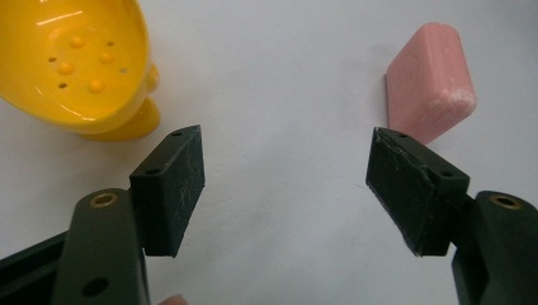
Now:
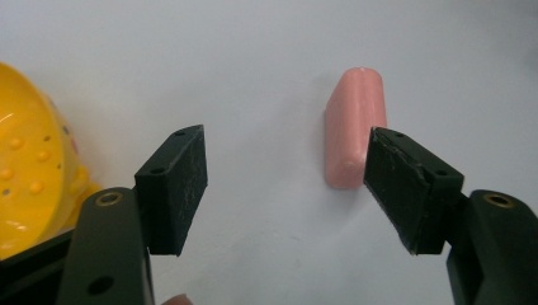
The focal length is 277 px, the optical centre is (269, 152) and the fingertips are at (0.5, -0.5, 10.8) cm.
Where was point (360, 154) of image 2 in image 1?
[449, 93]
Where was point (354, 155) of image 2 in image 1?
[442, 94]
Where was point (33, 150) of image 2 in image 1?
[96, 51]
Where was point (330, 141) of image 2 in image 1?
[397, 96]
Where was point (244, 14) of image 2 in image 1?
out of view
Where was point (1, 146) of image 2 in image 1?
[62, 41]
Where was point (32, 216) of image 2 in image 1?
[89, 113]
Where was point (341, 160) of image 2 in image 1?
[423, 102]
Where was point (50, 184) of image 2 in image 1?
[111, 86]
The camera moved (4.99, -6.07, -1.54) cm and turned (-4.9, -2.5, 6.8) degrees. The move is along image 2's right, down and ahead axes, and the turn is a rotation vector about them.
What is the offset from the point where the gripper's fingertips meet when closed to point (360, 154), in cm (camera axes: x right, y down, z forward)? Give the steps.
Match in image 1: (449, 93)
Lens distortion: small
With the camera's turn undone = (449, 93) rotated by (4.9, 2.5, -6.8) degrees = (461, 42)
Shift in y = 42 - 154 = -112 px
Pixels from centre = 42 - 152 = -110 px
Depth = (focal length * move down - pixels from centre * move ahead) / shift = (277 * (-6.07) - (-110) * (-1.54)) / (-112) = (-1681.39 - 169.4) / (-112) = -1850.79 / (-112) = 16.5 cm
Right of the camera = (x - centre x) * depth / focal length = (360 - 269) * 16.5 / 277 = 5.4 cm
Down from the camera = (y - centre y) * depth / focal length = (154 - 152) * 16.5 / 277 = 0.1 cm
From the fingertips = (right, down, depth) - fingertips = (5.4, 0.1, 16.5) - (0.5, -0.5, 10.8) = (4.9, 0.6, 5.7) cm
Would the fingertips close on that exact spot? no
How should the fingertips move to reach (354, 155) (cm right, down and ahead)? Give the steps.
Match in image 1: (442, 94)
Lens distortion: small
With the camera's turn undone = (442, 94) rotated by (4.9, 2.5, -6.8) degrees = (454, 45)
Shift in y = 45 - 155 = -110 px
Pixels from centre = 45 - 152 = -107 px
Depth = (focal length * move down - pixels from centre * move ahead) / shift = (277 * (-6.07) - (-107) * (-1.54)) / (-110) = (-1681.39 - 164.78) / (-110) = -1846.17 / (-110) = 16.8 cm
Right of the camera = (x - centre x) * depth / focal length = (354 - 269) * 16.8 / 277 = 5.2 cm
Down from the camera = (y - centre y) * depth / focal length = (155 - 152) * 16.8 / 277 = 0.2 cm
From the fingertips = (right, down, depth) - fingertips = (5.2, 0.2, 16.8) - (0.5, -0.5, 10.8) = (4.7, 0.7, 6.0) cm
Would the fingertips close on that exact spot? no
